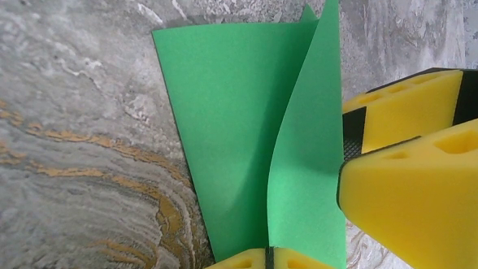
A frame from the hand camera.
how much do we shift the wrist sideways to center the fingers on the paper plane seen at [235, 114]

left: 10mm

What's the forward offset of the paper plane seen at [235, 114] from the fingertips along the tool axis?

17mm

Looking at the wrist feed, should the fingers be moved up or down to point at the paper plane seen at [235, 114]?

up

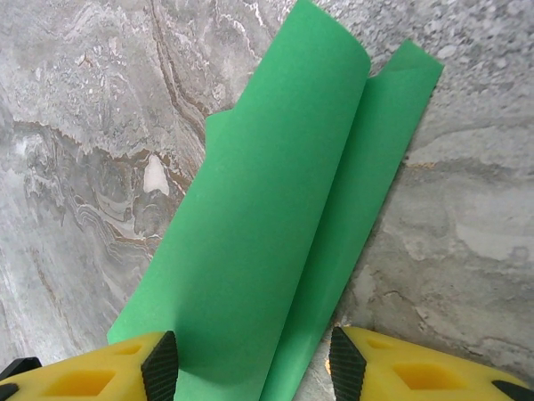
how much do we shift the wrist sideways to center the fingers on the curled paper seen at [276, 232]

right: 5mm

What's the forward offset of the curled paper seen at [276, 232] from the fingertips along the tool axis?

6mm

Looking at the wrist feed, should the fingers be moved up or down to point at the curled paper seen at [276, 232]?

up

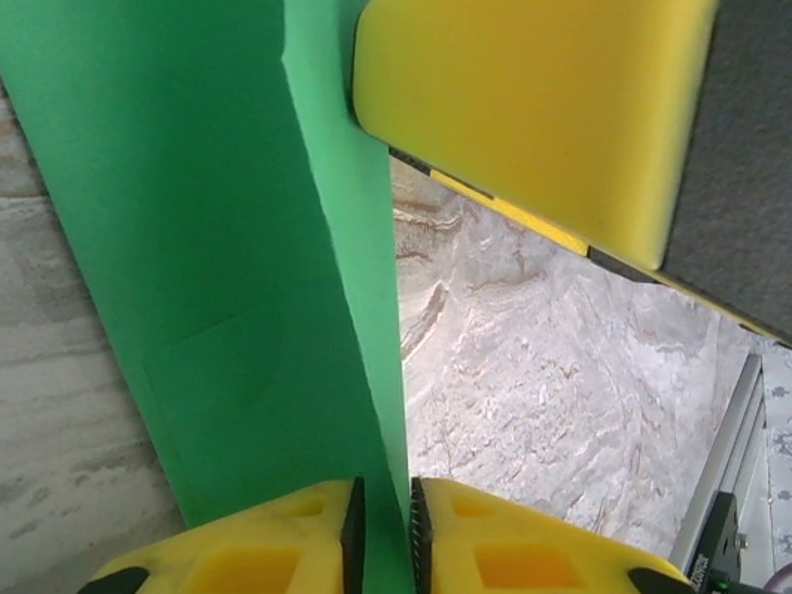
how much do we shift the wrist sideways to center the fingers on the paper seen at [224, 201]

left: 21mm

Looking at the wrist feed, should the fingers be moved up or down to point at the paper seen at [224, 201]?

up

